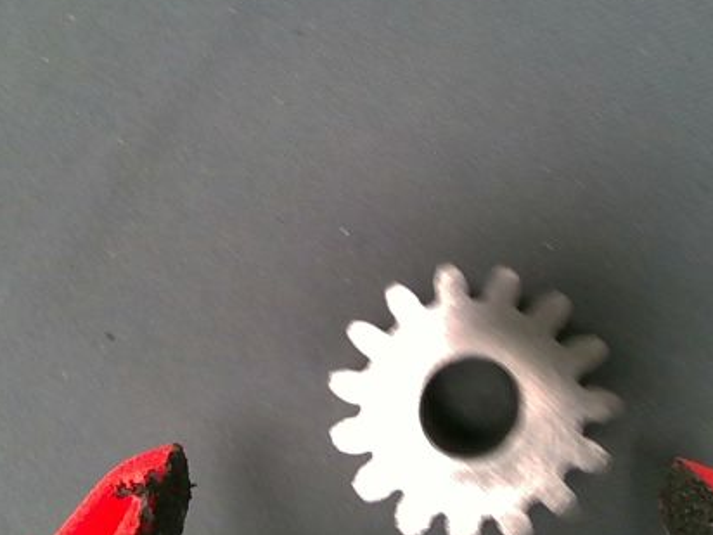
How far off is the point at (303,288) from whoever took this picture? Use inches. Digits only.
4.8

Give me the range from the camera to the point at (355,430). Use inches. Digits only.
4.4

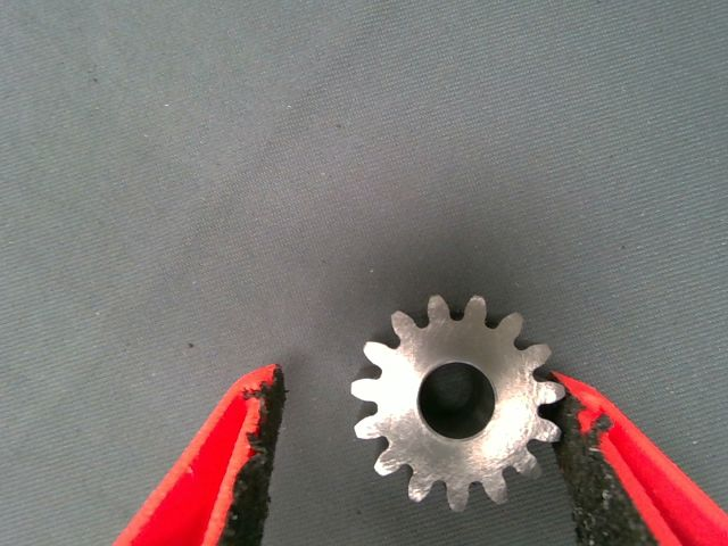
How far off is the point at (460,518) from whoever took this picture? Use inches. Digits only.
4.0

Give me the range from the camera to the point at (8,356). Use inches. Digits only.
4.4

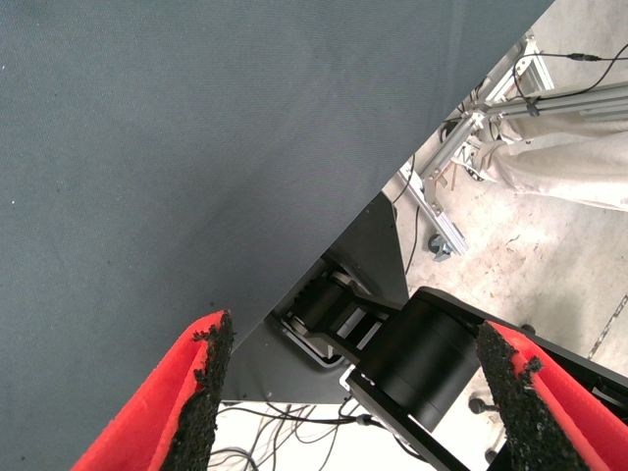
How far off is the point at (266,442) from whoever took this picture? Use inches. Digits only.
49.3

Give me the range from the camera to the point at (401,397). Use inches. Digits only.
18.0

